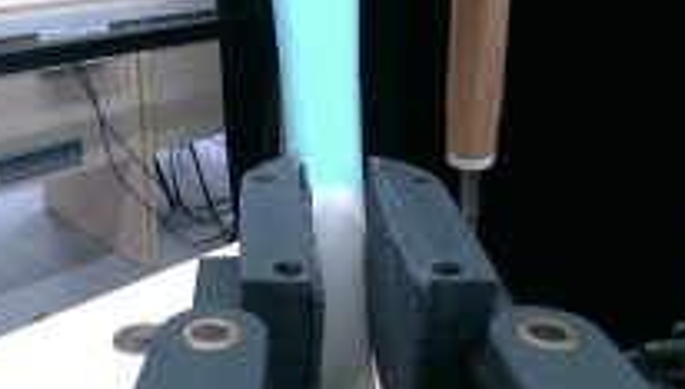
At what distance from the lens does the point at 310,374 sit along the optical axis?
0.080 meters

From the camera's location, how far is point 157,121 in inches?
70.05

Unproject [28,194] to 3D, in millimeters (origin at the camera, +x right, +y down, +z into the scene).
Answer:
(-1042, 1, 2292)

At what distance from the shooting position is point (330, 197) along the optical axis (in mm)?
102

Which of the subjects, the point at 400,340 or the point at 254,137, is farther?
the point at 254,137

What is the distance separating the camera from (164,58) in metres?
1.734

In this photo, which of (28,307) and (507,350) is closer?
(507,350)

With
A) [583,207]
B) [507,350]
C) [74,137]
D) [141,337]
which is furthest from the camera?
[74,137]

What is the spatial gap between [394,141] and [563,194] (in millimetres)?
396

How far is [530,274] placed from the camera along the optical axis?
1425mm

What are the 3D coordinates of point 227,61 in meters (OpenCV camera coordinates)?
(-0.271, -0.311, 1.664)

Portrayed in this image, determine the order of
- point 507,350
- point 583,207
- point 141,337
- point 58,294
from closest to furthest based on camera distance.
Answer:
point 507,350 < point 141,337 < point 583,207 < point 58,294

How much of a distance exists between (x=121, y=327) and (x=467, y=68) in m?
0.475

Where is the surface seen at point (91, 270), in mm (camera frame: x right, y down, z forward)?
(-675, 206, 1879)

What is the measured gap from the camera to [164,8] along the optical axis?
1.626 m

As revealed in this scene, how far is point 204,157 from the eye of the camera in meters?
2.251

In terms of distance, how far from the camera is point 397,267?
85 mm

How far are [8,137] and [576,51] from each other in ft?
3.800

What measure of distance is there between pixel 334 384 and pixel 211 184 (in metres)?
2.143

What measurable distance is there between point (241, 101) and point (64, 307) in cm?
66.3

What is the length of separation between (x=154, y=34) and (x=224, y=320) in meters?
1.414

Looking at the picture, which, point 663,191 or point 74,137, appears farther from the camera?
point 74,137

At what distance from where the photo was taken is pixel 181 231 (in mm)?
2031
